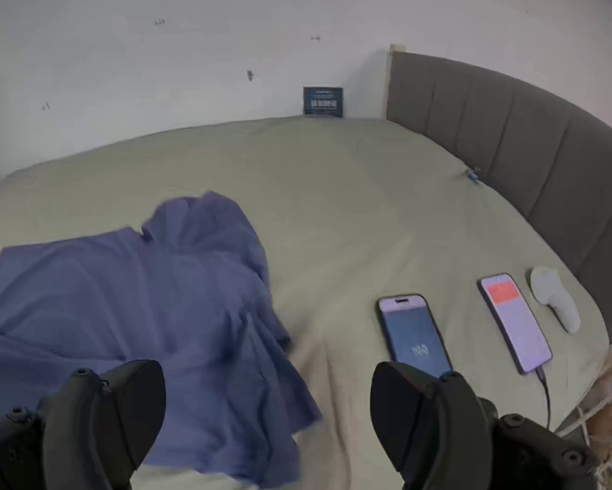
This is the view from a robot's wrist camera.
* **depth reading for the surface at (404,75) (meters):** 0.81
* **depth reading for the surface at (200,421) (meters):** 0.18
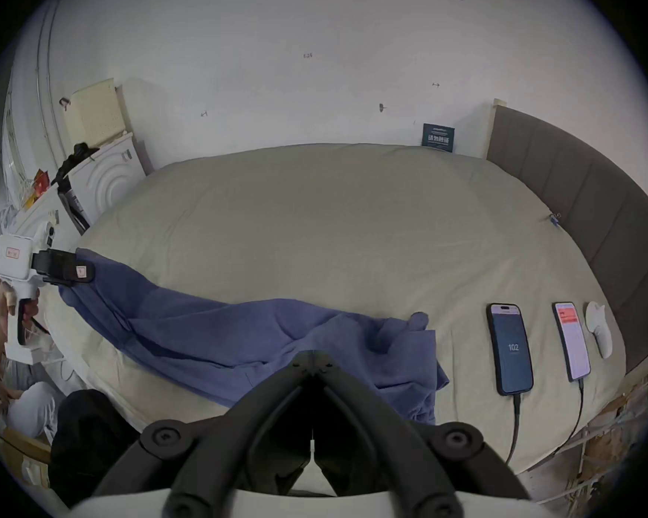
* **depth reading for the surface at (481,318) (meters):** 0.26
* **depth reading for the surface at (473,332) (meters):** 0.25
